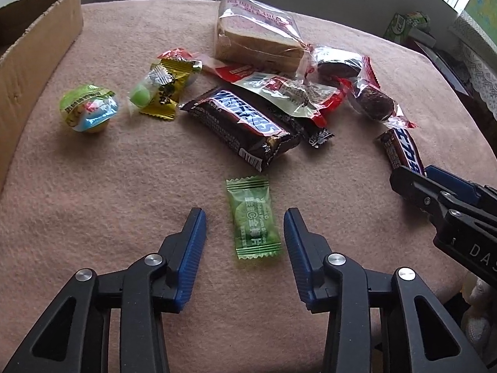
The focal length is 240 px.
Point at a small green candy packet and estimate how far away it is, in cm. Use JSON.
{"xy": [257, 237], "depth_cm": 11.9}
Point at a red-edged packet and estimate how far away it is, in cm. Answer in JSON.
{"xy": [365, 96], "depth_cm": 18.5}
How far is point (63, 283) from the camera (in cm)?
8.2
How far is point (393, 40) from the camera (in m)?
0.761
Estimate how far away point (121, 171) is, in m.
0.128
